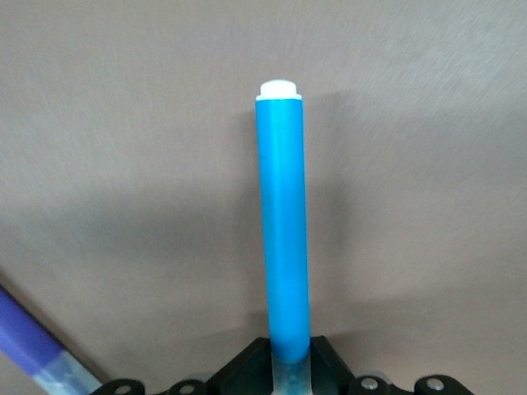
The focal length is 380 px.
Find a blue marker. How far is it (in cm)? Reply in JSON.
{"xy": [280, 105], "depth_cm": 12.2}
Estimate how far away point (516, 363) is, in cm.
17.8
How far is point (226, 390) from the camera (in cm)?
11.5
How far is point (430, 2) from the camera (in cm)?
14.9
